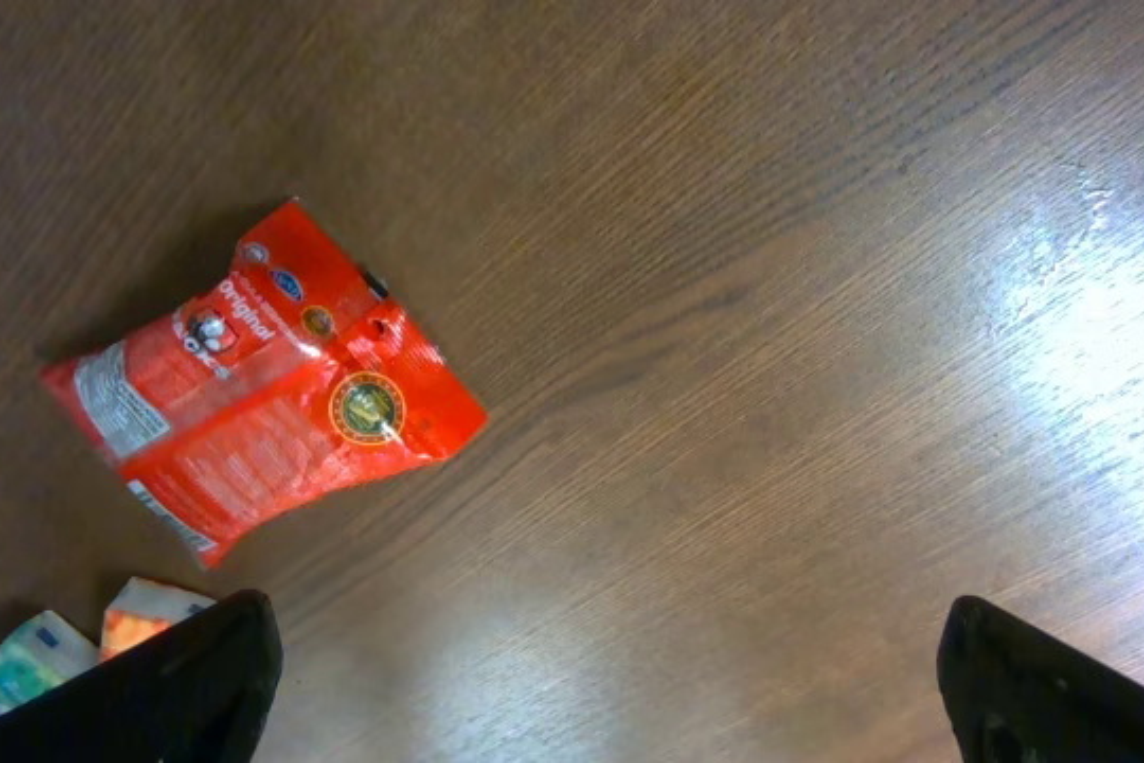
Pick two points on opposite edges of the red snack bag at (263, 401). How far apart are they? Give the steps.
Real span ~ 13.7 cm
Opposite edges: (133, 492), (400, 307)
Span in pixels = sqrt((400 - 133)**2 + (492 - 307)**2) = 325 px
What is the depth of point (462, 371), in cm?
28.4
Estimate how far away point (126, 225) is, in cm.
27.4
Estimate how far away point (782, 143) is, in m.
0.237
